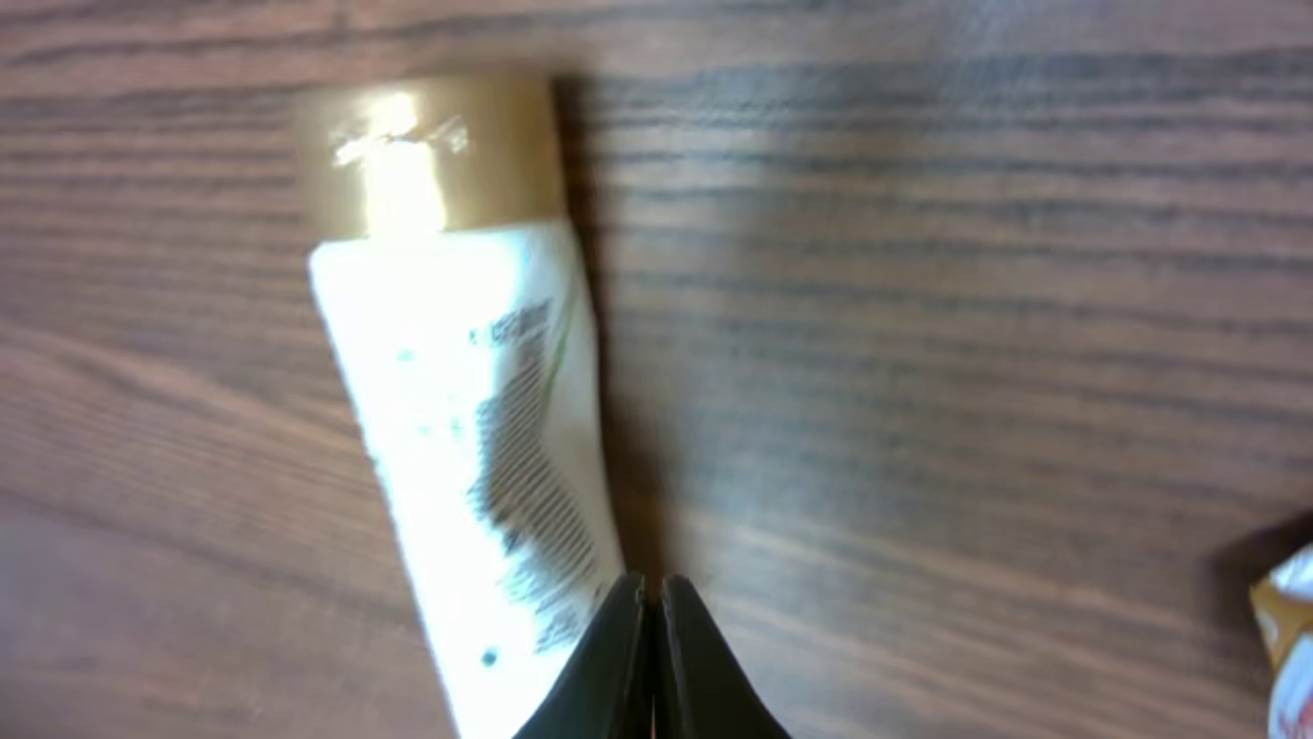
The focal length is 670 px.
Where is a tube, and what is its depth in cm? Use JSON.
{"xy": [448, 286], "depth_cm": 12.3}
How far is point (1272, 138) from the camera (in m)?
0.11
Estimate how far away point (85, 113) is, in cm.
17.0
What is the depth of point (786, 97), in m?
0.13
